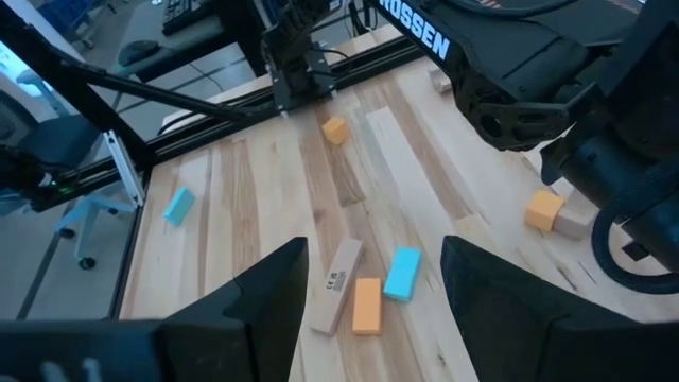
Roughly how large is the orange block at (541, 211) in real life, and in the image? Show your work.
Real size ≈ 4.1 cm
Edges: (535, 226), (550, 193)
Apparent size = √((550 - 535)² + (226 - 193)²) = 36 px
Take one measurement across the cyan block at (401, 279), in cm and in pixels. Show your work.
Real size ≈ 6.3 cm
Edges: (396, 298), (410, 248)
Apparent size = √((410 - 396)² + (298 - 248)²) = 52 px
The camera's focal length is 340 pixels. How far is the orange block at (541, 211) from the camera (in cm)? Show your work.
Depth = focal length · real size / apparent size = 340 · 4.1 / 36 = 38.7 cm
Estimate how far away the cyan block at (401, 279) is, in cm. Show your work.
Depth = focal length · real size / apparent size = 340 · 6.3 / 52 = 41.2 cm
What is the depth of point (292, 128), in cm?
66.8
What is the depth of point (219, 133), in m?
0.713
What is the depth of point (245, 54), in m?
1.034
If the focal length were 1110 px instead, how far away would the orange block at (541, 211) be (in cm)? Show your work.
Depth = focal length · real size / apparent size = 1110 · 4.1 / 36 = 126.4 cm
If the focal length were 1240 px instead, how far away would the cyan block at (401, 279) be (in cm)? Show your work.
Depth = focal length · real size / apparent size = 1240 · 6.3 / 52 = 150.2 cm
